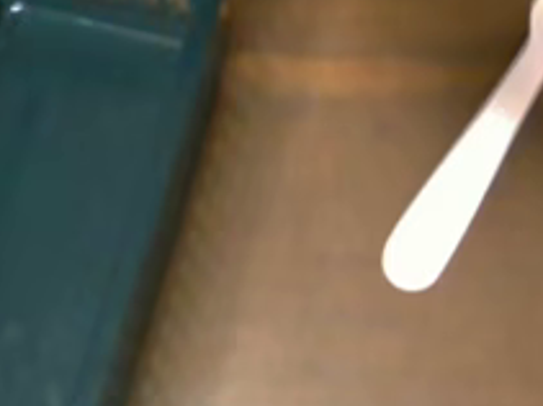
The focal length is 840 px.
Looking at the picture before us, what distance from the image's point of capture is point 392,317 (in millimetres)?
313

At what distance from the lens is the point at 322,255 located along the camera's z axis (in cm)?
32.0

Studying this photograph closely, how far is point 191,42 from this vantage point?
26.0 centimetres

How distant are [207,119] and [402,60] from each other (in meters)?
0.080

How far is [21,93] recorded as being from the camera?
1.123 ft

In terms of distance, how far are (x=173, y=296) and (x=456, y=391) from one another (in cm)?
11.1

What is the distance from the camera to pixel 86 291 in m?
0.325

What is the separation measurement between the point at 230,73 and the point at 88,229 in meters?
0.085

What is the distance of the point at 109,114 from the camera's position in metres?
0.337

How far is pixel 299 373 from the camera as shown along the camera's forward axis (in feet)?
1.027

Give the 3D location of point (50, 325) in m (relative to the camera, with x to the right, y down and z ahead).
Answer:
(-0.087, 0.048, 0.325)

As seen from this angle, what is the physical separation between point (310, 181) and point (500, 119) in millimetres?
75

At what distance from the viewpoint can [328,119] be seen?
0.328m

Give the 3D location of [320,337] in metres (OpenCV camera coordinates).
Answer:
(0.018, 0.050, 0.314)

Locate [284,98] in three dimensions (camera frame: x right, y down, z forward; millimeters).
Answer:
(5, -41, 332)

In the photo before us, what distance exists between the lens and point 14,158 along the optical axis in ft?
1.109

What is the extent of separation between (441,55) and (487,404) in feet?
0.435

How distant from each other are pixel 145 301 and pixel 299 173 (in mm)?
77
